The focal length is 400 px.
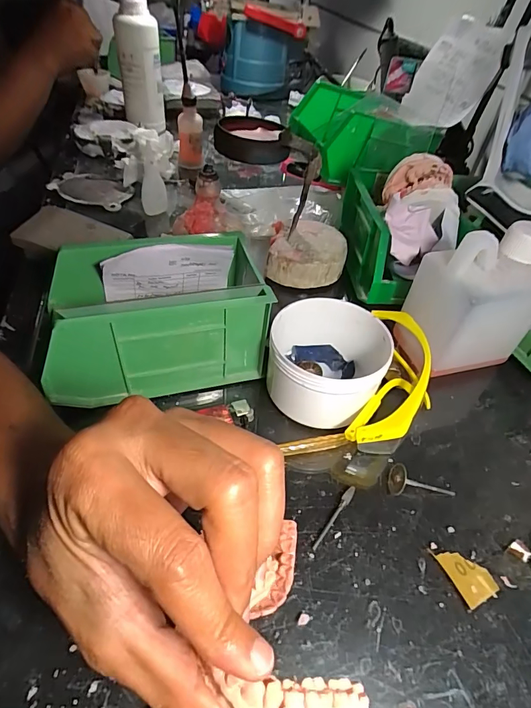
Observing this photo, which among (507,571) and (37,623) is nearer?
(37,623)

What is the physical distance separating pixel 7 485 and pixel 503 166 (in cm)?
49.1

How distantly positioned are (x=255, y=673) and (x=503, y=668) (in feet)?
0.597

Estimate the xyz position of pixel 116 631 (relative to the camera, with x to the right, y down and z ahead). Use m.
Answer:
(-0.050, 0.093, 0.135)

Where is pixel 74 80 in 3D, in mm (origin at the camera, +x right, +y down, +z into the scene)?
(-396, -569, 835)

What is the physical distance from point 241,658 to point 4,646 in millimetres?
169

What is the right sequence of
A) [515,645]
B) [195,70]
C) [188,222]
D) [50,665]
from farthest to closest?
1. [195,70]
2. [188,222]
3. [515,645]
4. [50,665]

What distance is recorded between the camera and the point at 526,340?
359mm

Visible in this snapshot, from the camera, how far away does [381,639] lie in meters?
0.224

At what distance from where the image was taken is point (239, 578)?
0.426 ft

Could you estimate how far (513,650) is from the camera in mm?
226

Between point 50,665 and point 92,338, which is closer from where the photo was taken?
point 50,665

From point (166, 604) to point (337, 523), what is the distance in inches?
6.80

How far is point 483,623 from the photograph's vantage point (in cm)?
23.3

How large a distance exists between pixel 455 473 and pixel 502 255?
174 mm

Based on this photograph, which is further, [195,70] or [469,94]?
[195,70]

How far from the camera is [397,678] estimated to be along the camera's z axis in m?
0.213

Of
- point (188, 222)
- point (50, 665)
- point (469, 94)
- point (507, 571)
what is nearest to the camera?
point (50, 665)

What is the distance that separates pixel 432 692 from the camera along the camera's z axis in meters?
0.210

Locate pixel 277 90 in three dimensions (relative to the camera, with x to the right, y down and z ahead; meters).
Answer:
(0.027, -0.610, 0.931)

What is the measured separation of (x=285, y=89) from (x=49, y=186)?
650 mm

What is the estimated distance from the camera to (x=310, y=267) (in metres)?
0.420
